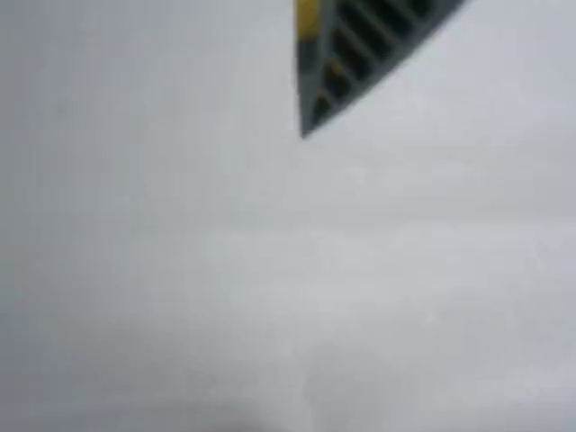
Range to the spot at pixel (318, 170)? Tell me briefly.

I'd say 184 mm.

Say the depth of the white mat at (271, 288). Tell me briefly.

Looks like 192 mm.

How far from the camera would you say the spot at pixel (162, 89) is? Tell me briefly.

About 183 mm from the camera.

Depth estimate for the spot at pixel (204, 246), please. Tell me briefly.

I'd estimate 192 mm.

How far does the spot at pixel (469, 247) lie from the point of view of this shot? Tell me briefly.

Approximately 184 mm.

